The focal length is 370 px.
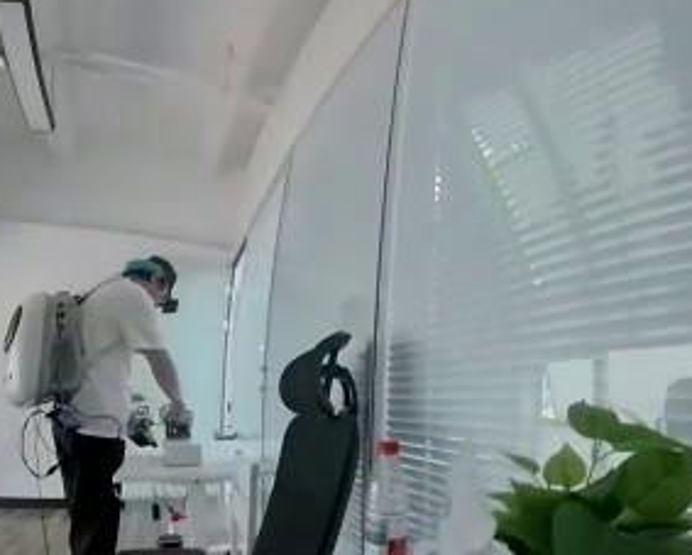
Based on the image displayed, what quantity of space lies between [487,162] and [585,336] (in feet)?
1.216

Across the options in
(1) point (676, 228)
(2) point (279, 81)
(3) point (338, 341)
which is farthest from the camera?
(2) point (279, 81)

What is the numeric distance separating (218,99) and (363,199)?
2827 millimetres

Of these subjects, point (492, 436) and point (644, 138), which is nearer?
point (644, 138)

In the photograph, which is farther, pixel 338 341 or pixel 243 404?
pixel 243 404

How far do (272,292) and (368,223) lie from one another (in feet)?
3.346

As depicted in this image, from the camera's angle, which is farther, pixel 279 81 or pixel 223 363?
pixel 223 363

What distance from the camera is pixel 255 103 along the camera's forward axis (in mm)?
3369

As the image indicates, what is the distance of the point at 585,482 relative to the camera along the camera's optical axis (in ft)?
0.725

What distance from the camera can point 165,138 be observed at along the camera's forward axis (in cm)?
377.4

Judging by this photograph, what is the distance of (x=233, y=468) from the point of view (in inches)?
55.05

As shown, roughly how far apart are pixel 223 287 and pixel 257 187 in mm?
1267

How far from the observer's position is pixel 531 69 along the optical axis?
581mm

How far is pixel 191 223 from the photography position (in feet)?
13.200

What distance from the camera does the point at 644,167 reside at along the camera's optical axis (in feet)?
1.178

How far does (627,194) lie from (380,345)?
1.901 feet

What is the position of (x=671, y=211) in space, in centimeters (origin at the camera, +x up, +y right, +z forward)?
(9.9, 34.0, 31.6)

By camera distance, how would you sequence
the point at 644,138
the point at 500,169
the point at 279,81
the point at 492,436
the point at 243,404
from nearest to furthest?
the point at 644,138
the point at 492,436
the point at 500,169
the point at 243,404
the point at 279,81

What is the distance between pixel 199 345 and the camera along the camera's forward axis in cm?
376.6

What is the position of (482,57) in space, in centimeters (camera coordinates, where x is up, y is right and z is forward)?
(46.7, 24.7, 72.0)

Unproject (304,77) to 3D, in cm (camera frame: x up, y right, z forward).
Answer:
(125.7, -29.9, 240.5)

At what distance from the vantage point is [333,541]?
19.71 inches

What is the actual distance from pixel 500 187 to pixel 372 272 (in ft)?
1.309
